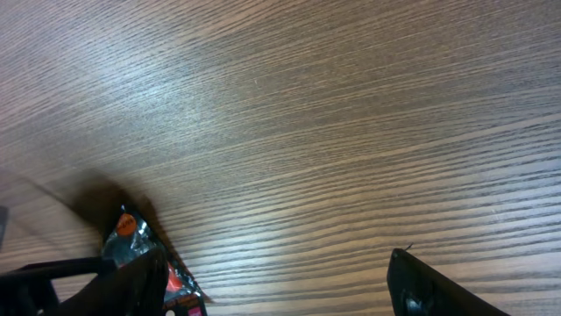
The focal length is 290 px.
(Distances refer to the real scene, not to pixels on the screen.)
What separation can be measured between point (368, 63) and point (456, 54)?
56 mm

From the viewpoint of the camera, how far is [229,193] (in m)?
0.258

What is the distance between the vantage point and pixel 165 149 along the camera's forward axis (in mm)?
258

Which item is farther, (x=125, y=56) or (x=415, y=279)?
(x=125, y=56)

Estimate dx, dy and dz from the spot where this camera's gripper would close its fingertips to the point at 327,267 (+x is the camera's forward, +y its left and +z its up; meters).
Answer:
(0.164, -0.045, -0.065)

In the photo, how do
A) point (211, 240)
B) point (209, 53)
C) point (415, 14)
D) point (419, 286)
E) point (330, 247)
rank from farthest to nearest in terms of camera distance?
point (211, 240) > point (330, 247) > point (209, 53) > point (415, 14) > point (419, 286)

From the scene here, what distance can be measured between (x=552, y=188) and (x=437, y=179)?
0.075m

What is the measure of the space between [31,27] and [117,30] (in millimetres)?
88

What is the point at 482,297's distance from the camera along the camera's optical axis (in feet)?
0.770

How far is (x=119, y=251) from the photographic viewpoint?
270 mm

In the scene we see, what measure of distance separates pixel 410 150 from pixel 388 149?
16 millimetres

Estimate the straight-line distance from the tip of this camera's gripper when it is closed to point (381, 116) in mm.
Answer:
153

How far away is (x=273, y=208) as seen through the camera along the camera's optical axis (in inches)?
9.94

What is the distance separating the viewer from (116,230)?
270 mm

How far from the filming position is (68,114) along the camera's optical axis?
0.270 meters

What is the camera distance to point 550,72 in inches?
7.11

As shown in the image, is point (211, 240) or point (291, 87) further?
point (211, 240)

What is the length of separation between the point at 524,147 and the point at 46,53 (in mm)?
396

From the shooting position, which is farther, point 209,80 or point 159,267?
point 209,80

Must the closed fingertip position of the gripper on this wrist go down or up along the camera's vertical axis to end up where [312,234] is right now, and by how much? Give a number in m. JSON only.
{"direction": "down", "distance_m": 0.034}

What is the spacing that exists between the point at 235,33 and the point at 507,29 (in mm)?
182

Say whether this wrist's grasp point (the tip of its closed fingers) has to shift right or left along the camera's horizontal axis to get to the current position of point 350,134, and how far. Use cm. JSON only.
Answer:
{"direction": "right", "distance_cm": 5.6}

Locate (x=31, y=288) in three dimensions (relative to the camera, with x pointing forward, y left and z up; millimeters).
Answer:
(219, 191, -102)

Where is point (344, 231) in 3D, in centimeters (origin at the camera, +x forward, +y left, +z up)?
(24.4, -5.8, -6.4)

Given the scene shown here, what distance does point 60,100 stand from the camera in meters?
0.267

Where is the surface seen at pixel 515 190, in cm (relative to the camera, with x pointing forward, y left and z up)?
(20.5, -17.4, -2.5)

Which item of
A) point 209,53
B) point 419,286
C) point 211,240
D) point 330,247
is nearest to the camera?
point 419,286
